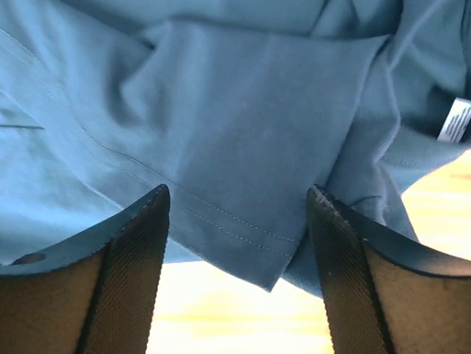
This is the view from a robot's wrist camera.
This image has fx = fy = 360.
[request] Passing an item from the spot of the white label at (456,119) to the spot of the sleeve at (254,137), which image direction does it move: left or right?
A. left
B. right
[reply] A. left
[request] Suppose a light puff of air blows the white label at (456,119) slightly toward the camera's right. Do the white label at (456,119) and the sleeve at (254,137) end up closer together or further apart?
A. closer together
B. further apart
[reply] B. further apart
